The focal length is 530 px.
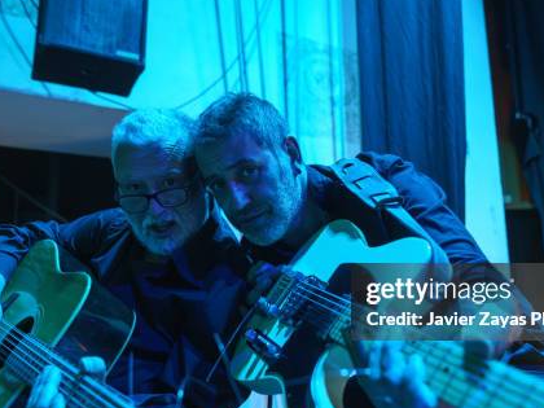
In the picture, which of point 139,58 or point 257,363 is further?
point 139,58

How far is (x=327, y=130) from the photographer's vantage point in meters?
2.45

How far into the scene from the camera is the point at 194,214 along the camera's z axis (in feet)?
4.07

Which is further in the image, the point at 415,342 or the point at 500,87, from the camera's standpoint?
the point at 500,87

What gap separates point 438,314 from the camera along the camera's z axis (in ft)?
2.70

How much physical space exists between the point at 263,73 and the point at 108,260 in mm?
1348

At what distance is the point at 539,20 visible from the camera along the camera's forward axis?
10.1 ft

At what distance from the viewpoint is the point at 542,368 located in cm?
94

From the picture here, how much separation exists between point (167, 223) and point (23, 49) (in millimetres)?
1201

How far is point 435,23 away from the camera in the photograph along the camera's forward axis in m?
2.27

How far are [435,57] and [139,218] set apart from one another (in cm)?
155

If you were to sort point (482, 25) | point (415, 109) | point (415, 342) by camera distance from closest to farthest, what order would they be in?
point (415, 342) → point (415, 109) → point (482, 25)

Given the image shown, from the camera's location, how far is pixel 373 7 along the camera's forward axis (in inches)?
92.0

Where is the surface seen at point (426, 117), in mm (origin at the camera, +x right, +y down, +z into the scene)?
(639, -357, 2181)

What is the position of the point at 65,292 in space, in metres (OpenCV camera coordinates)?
(-0.45, 0.19, 1.15)

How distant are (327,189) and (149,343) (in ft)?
1.77

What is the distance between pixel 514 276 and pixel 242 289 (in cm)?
133

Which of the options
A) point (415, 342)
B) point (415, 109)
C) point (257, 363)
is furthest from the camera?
point (415, 109)

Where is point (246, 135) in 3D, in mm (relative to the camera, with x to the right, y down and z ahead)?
(-53, -144, 1116)

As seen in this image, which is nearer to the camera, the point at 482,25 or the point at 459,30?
the point at 459,30

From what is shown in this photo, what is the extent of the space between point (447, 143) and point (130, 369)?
61.0 inches

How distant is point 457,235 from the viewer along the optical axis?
1.00m

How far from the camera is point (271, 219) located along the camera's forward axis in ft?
3.64
